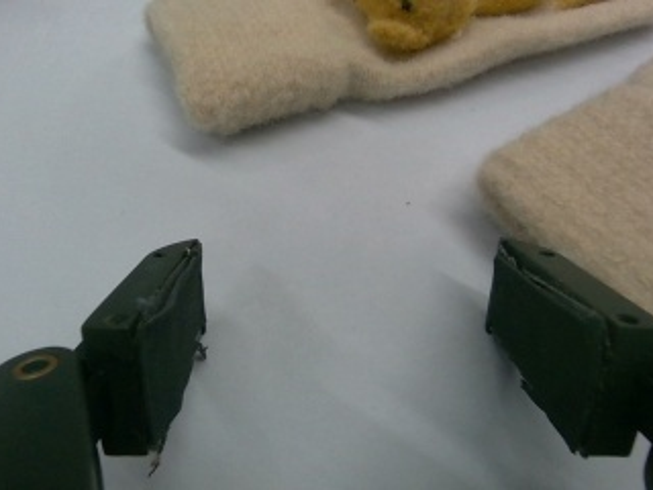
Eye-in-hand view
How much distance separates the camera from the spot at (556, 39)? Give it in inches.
About 5.9 in from the camera.

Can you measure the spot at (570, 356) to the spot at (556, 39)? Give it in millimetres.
Close to 123 mm.

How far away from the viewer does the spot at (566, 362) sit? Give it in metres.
It's roughly 0.072 m from the lens.

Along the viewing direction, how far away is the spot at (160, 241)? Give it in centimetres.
It's roughly 11.7 cm from the lens.

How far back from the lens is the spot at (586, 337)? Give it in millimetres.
It's roughly 67 mm from the lens.

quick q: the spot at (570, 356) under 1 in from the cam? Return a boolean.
false

